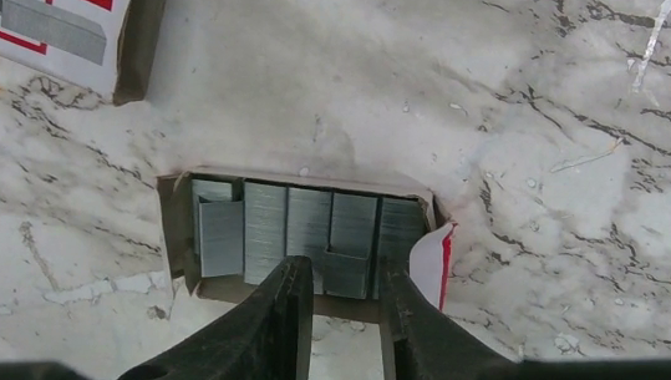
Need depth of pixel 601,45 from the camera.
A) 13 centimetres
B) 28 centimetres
A)
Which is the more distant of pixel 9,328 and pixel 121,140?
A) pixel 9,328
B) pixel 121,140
A)
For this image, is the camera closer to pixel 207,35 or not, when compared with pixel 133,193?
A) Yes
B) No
A)
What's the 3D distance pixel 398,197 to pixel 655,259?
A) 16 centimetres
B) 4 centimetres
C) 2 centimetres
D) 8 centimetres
D)
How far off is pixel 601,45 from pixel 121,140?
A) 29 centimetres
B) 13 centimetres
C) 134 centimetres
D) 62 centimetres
B)
